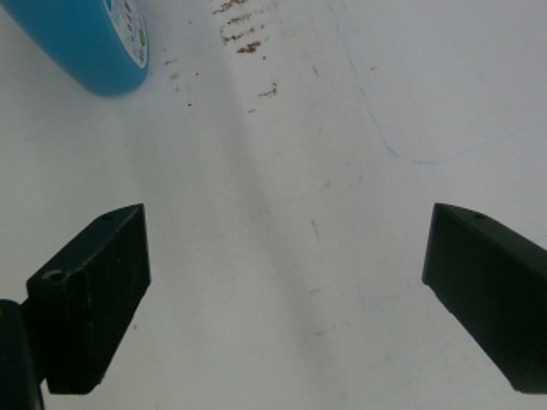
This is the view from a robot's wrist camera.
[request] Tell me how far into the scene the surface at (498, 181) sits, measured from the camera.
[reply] Somewhere near 25.5 cm.
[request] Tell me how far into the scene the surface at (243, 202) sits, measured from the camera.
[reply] Somewhere near 24.3 cm.
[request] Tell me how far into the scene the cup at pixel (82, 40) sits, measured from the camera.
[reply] Somewhere near 16.7 cm.
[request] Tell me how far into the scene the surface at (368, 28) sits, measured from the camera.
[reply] Somewhere near 25.6 cm.
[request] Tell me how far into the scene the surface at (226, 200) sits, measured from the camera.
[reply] Somewhere near 24.2 cm.
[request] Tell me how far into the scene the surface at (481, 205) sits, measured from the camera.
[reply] Somewhere near 25.3 cm.
